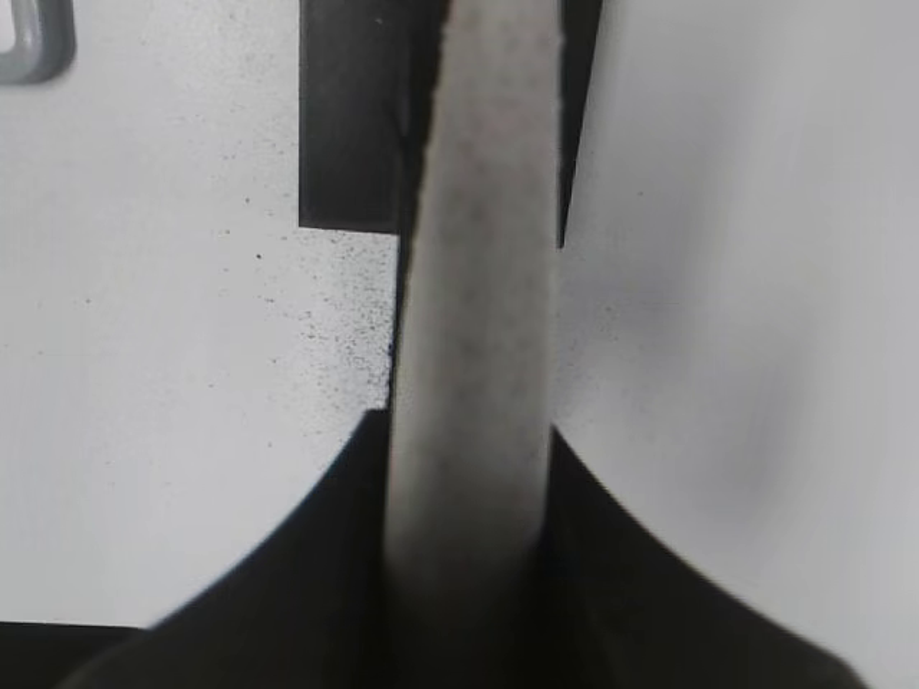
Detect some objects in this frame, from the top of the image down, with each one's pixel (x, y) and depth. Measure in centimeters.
- gray plastic object: [42, 49], 18.1 cm
- black rectangular object: [366, 65], 19.0 cm
- black rectangular object: [32, 655], 26.4 cm

